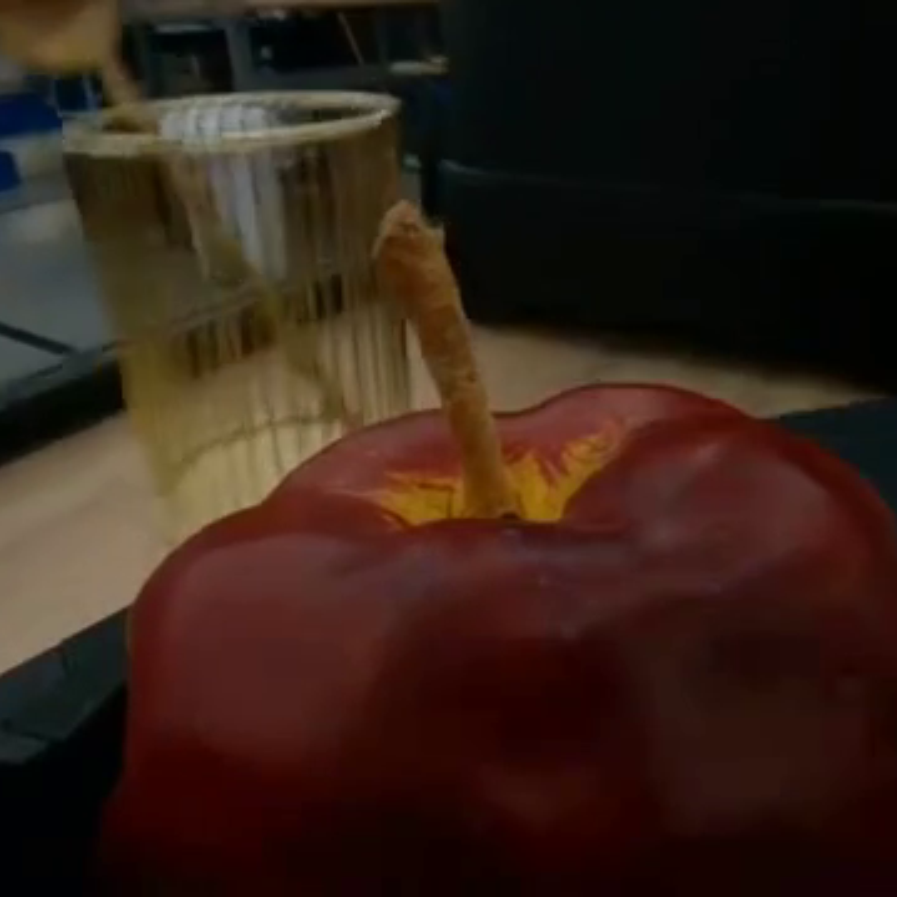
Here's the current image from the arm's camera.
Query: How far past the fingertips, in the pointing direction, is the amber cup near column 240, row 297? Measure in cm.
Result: 8.7
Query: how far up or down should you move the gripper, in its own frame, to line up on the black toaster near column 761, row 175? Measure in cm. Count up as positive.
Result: 5.2
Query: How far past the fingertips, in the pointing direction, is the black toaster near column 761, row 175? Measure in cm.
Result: 18.6
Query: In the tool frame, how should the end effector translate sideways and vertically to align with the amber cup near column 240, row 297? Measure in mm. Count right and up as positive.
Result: -62, 27
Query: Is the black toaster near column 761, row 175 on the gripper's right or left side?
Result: right
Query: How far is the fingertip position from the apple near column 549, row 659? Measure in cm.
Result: 5.1
